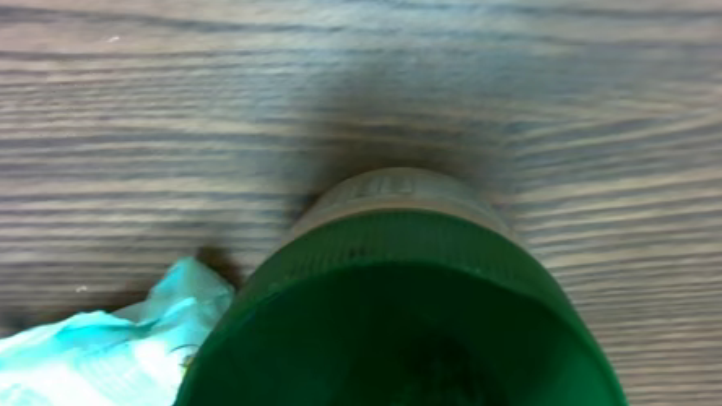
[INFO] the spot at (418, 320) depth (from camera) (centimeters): 6.8
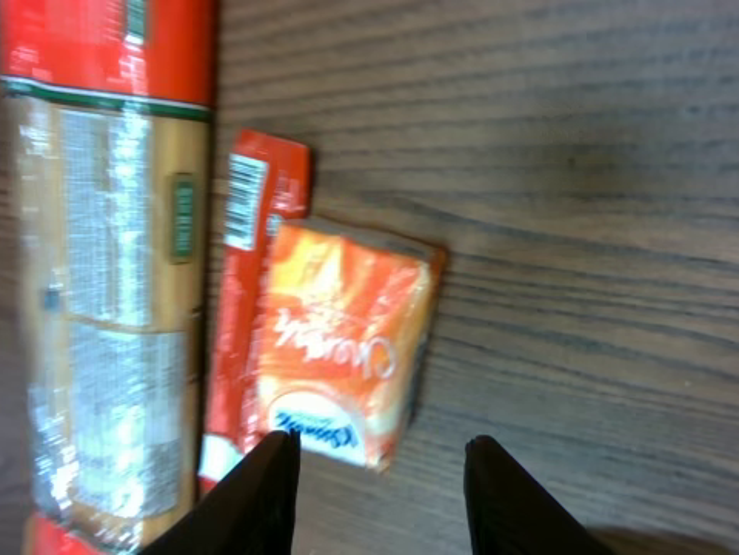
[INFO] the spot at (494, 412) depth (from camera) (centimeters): 16.9
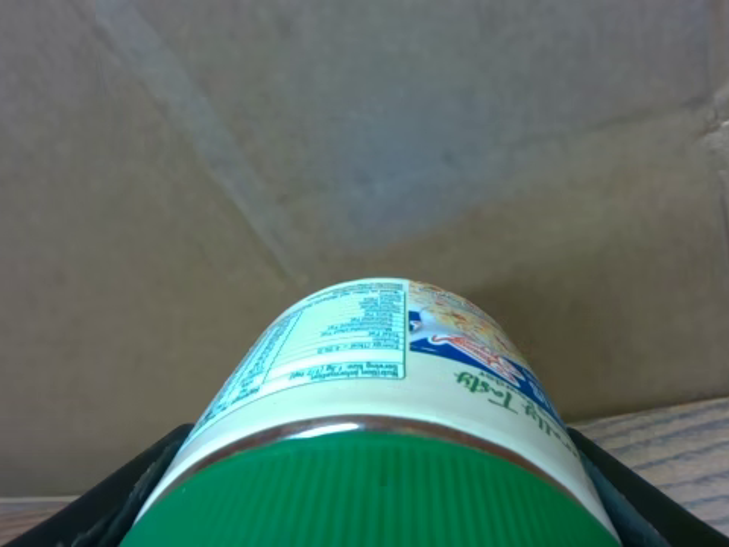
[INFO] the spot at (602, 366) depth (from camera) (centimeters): 19.0
